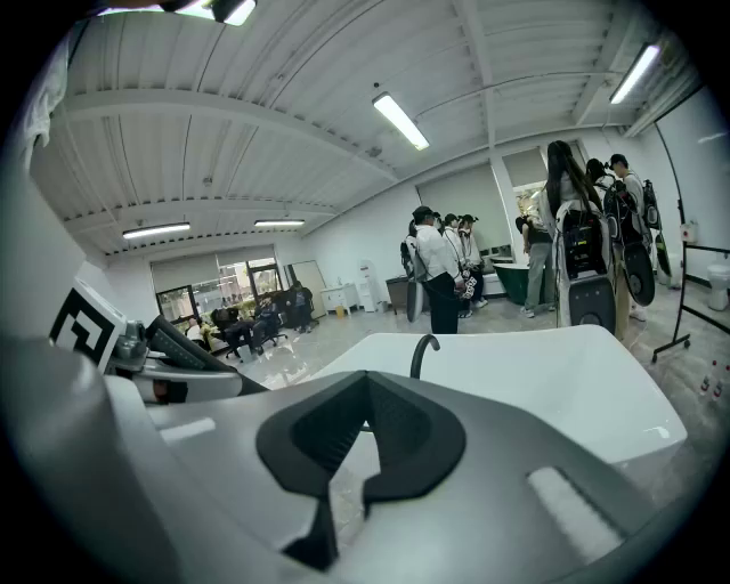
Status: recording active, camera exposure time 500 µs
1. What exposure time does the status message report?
500 µs
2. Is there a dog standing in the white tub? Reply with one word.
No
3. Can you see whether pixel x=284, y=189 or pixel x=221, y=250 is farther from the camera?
Pixel x=221, y=250 is more distant.
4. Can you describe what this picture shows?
A wide-angle view over a grey and black gripper shows a white tub with a dark curved faucet in a large white room, where several people stand wearing backpack-like gear and others sit near the windows.
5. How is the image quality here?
It has strong fisheye distortion with dark corners and muted colours.
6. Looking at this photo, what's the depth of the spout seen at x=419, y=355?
Estimated at 0.37 m.
